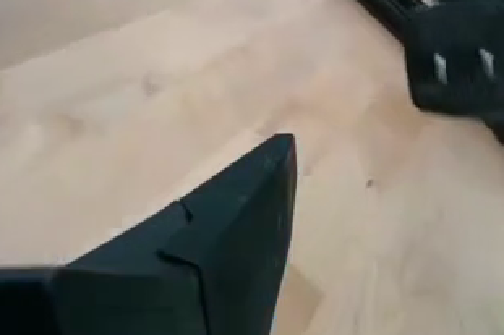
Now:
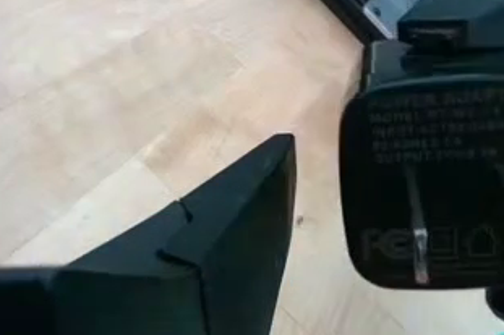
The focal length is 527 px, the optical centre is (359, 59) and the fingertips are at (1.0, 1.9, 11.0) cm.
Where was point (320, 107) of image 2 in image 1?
[380, 101]
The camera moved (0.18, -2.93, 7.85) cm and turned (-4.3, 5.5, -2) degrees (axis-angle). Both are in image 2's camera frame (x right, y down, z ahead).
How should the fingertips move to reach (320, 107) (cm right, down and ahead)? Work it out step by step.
Same point in image 1: (380, 101)
Lens distortion: small
Corrected for the turn = (380, 101) rotated by (4.3, -5.5, 2) degrees = (329, 61)
Shift in y = 61 − 107 = -46 px
Pixels from centre = 61 − 59 = 2 px
Depth = (focal length × move down − pixels from centre × move ahead) ÷ shift = (527 × (-2.93) − 2 × 7.85) ÷ (-46) = (-1544.11 − 15.7) ÷ (-46) = -1559.81 ÷ (-46) = 33.9 cm
Right of the camera = (x − centre x) × depth ÷ focal length = (320 − 359) × 33.9 ÷ 527 = -2.5 cm
Down from the camera = (y − centre y) × depth ÷ focal length = (107 − 59) × 33.9 ÷ 527 = 3.1 cm
From the fingertips = (right, down, depth) − fingertips = (-2.5, 3.1, 33.9) − (1.0, 1.9, 11.0) = (-3.5, 1.2, 22.9) cm
Would the fingertips close on that exact spot? no
